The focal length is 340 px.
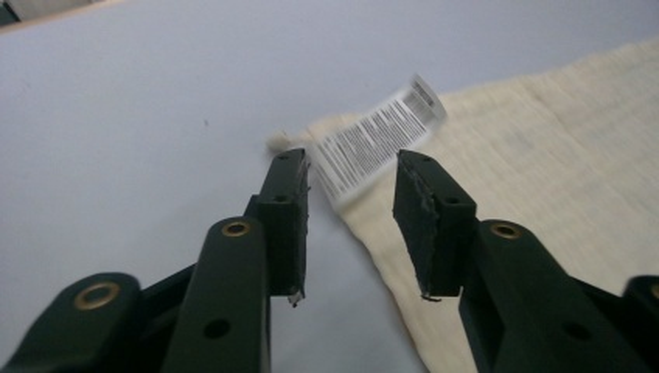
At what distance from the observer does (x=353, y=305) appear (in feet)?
0.44

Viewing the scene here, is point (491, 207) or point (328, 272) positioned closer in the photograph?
point (328, 272)

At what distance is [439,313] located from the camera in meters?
0.14

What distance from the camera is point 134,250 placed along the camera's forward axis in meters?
0.14

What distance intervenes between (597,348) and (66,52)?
0.27 meters

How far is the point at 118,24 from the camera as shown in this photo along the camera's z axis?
21.4 cm

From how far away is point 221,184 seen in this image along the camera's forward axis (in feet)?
0.52

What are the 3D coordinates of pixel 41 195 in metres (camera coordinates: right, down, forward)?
(-0.128, 0.004, 0.148)

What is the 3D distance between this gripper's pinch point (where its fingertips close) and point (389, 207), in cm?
5.1

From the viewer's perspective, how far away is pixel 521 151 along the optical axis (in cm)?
18.1

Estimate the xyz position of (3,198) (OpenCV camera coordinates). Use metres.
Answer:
(-0.142, 0.005, 0.146)

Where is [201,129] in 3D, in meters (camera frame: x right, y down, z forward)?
(-0.067, -0.030, 0.174)

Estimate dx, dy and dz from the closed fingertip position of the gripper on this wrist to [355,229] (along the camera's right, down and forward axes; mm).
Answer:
(2, 17, 40)

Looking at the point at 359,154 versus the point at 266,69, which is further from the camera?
the point at 266,69

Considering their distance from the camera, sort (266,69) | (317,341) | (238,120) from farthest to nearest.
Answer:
(266,69), (238,120), (317,341)

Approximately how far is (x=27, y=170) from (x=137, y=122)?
52mm

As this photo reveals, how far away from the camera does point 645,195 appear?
0.17 metres

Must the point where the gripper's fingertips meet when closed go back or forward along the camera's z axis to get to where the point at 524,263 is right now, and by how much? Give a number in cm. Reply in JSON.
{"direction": "back", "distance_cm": 4.6}

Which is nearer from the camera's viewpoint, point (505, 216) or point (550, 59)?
point (505, 216)

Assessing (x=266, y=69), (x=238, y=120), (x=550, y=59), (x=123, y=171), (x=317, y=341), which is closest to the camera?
(x=317, y=341)

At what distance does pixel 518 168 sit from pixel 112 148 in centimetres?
20.5

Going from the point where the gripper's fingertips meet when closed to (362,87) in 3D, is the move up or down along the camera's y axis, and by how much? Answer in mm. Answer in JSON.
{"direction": "up", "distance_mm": 60}

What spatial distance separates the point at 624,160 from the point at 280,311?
19.8 centimetres

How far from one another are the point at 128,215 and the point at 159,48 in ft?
0.37

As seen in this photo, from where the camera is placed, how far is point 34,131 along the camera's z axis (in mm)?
166

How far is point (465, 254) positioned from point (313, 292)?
73 millimetres

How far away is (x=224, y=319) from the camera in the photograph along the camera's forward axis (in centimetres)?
5.3
